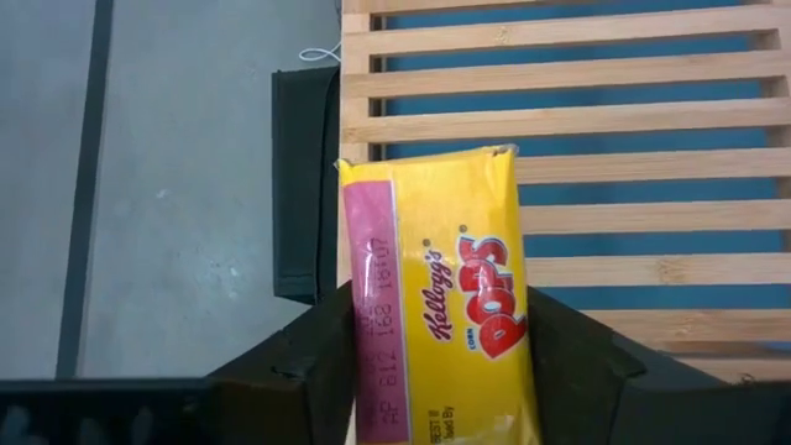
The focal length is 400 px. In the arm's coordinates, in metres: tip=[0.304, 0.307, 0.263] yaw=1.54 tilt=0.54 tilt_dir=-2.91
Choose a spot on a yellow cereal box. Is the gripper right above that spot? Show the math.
Yellow cereal box: pixel (446, 393)
Where the gripper would land: (435, 296)
Error right in the image ≈ 0.004 m
Error up in the image ≈ -0.021 m
Image right, in the arm's axes = (cos(yaw), sin(yaw)) = (cos(1.54), sin(1.54)) = (0.031, 1.000)
Image up, in the arm's axes = (-sin(yaw), cos(yaw)) = (-1.000, 0.031)
Move = error right * image right + error up * image up = 0.004 * (0.031, 1.000) + (-0.021) * (-1.000, 0.031) = (0.021, 0.003) m
New position = tip + move = (0.304, 0.307) + (0.021, 0.003) = (0.325, 0.310) m
Distance to move = sqrt(0.021^2 + 0.003^2) = 0.021 m
Lined up (within 0.02 m)? 0.021 >= 0.02, so no
